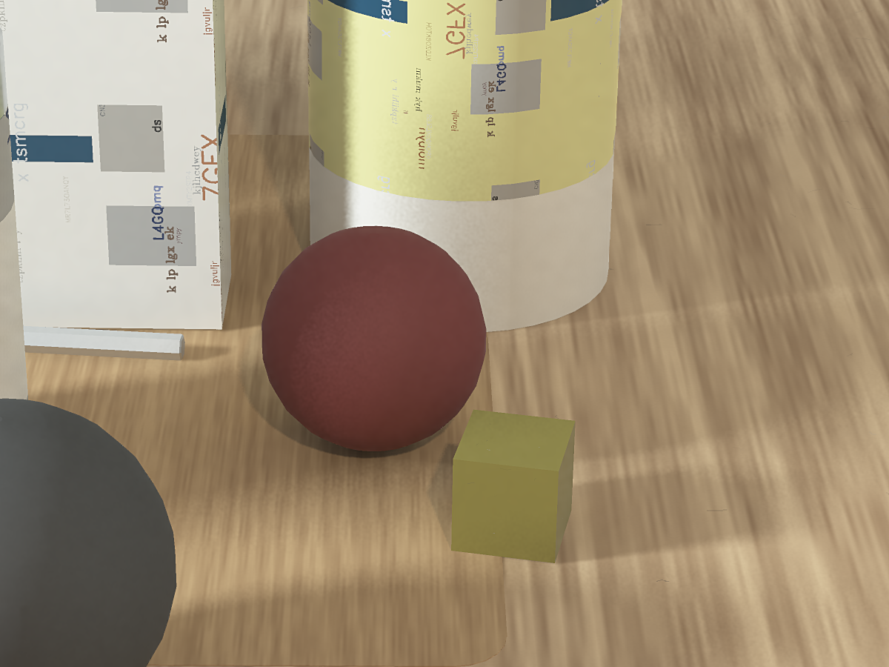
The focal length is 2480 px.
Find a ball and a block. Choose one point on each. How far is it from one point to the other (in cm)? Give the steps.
Ball: pixel (373, 338), depth ≈ 59.7 cm
Block: pixel (513, 485), depth ≈ 57.7 cm
Gap across the image ≈ 4.8 cm
Depth gap = 59.7 − 57.7 = 2.0 cm
Straight-line distance = √(gap across the image² + depth gap²) = √(4.8² + 2.0²) = 5.2 cm
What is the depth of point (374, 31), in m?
0.660
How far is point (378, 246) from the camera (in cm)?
60.8
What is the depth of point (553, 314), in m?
0.699
